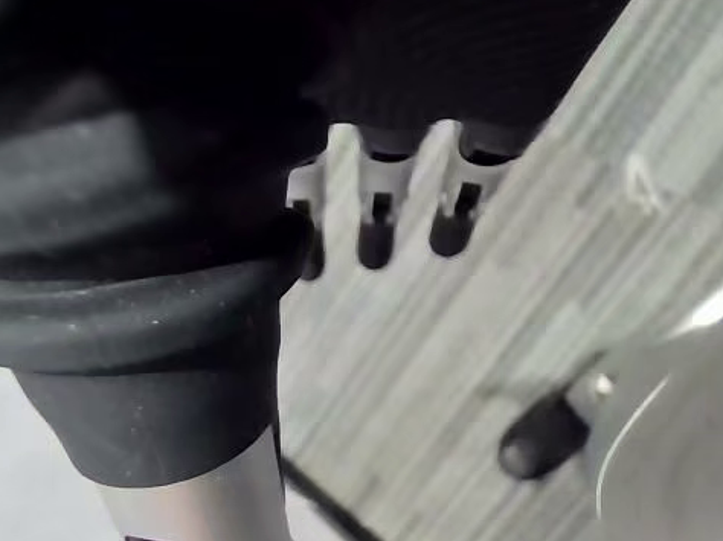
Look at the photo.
pixel column 366, row 369 z-depth: 63.2 centimeters
less depth (pixel column 543, row 58 vs pixel column 464, row 528): pixel column 543, row 58
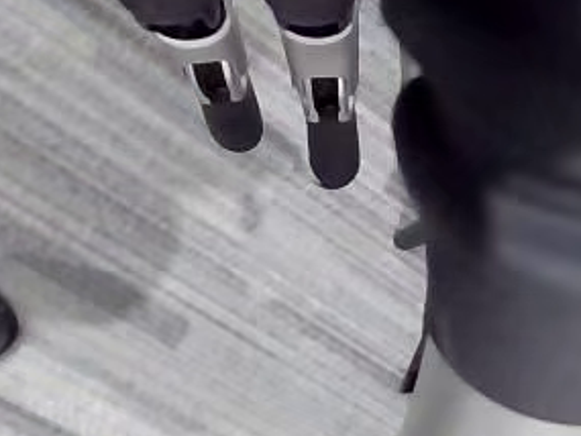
pixel column 129, row 355 z-depth: 56.6 centimeters
less depth (pixel column 508, row 361 vs pixel column 372, row 259): pixel column 508, row 361
